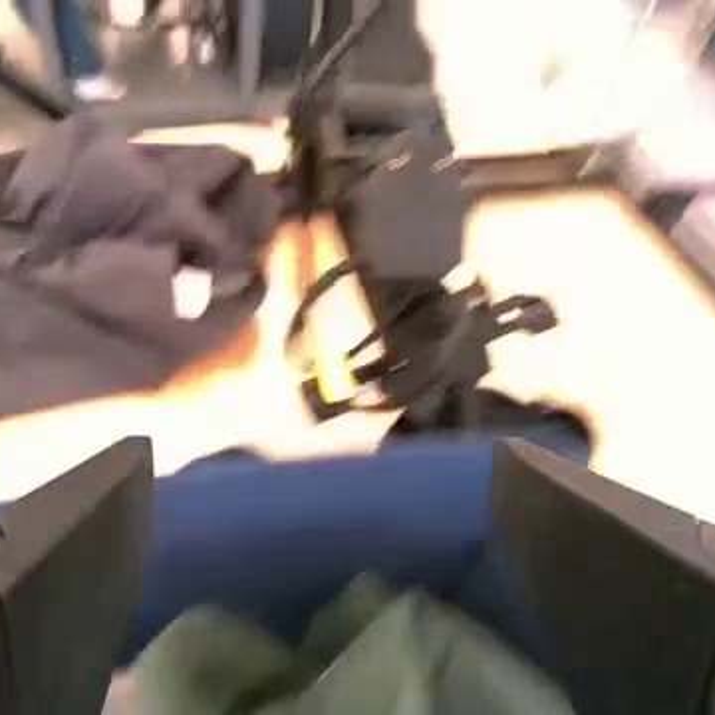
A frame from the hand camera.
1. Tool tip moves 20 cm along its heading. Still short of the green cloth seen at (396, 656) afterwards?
no
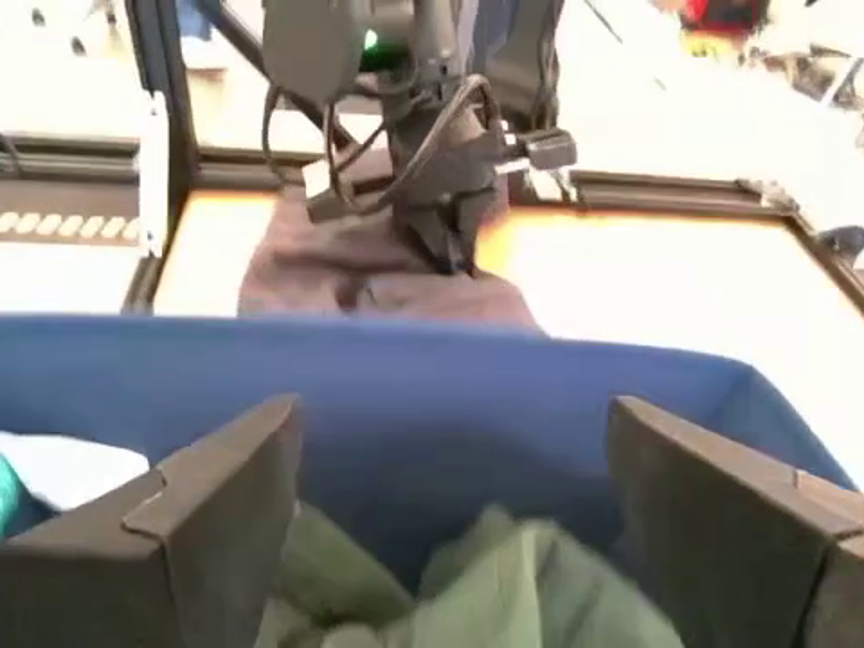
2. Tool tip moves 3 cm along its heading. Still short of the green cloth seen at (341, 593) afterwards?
yes
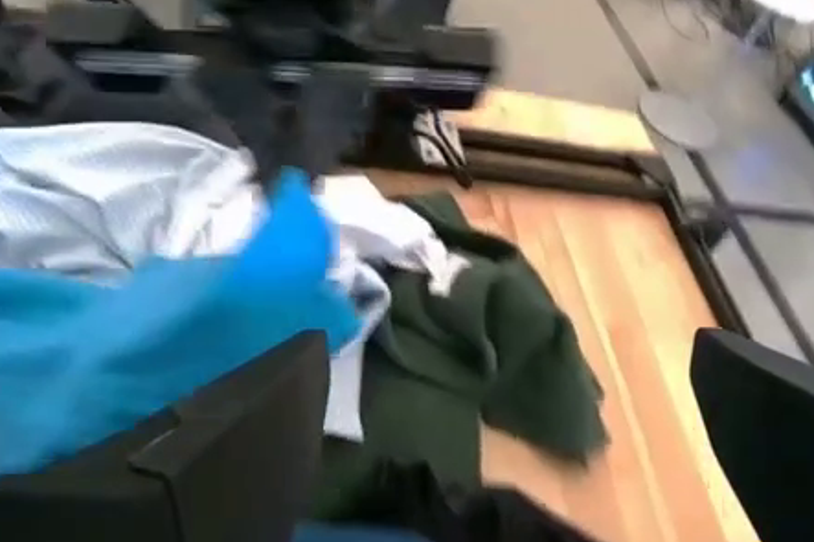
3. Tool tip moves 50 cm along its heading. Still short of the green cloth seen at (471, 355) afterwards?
no
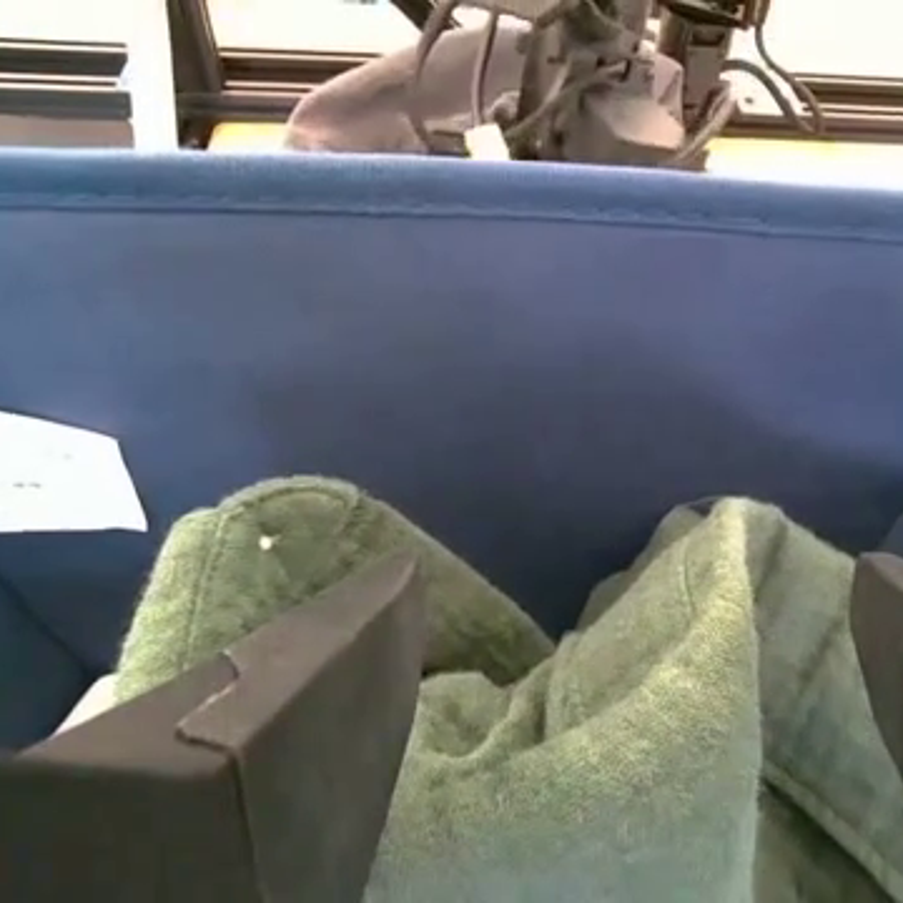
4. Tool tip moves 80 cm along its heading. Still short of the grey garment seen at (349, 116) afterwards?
no
